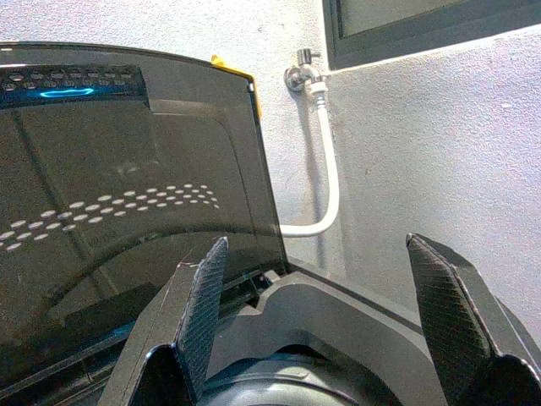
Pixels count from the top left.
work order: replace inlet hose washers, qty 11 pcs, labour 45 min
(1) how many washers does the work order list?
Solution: 11 pcs
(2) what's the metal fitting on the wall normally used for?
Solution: turning water on and off
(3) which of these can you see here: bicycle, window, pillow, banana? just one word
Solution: window
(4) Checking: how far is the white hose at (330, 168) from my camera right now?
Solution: About 24.0 inches
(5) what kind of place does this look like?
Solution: it looks like a laundry corner with rough, pale walls and a window above.
